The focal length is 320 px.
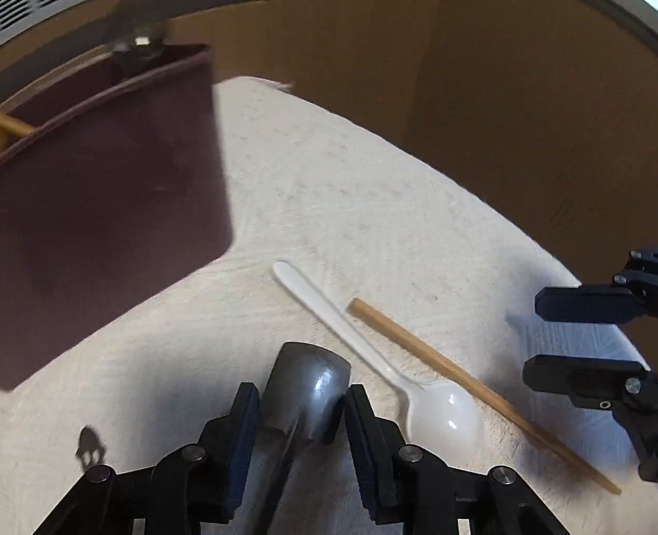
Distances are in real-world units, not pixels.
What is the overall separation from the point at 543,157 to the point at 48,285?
2.355 ft

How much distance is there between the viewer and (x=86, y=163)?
75 mm

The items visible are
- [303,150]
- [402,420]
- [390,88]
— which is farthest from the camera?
[390,88]

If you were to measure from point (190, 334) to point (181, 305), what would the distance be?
0.053 ft

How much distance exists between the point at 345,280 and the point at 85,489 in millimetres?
132

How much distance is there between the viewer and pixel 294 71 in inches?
14.62

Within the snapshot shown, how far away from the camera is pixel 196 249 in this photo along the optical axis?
139 millimetres

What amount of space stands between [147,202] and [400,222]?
0.423 ft

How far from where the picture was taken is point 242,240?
0.160 m

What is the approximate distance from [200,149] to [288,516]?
5.50 inches

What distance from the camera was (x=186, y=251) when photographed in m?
0.134

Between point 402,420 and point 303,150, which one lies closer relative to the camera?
point 402,420

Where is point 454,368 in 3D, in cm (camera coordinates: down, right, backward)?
(4.2, 5.6, -12.8)

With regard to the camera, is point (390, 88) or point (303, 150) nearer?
point (303, 150)

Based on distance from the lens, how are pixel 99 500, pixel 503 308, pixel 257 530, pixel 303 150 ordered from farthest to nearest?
pixel 303 150 > pixel 503 308 > pixel 257 530 > pixel 99 500

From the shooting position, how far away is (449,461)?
105 millimetres

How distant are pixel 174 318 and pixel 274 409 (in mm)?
65

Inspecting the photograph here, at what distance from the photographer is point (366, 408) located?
96 millimetres

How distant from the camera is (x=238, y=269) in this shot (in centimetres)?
14.9

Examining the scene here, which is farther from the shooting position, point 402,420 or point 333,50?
point 333,50

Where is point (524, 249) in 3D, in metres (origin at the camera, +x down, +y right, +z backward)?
(-0.015, 0.124, -0.177)

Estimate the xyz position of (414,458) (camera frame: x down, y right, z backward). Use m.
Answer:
(0.049, 0.023, -0.071)

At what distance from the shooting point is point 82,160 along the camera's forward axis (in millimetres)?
73
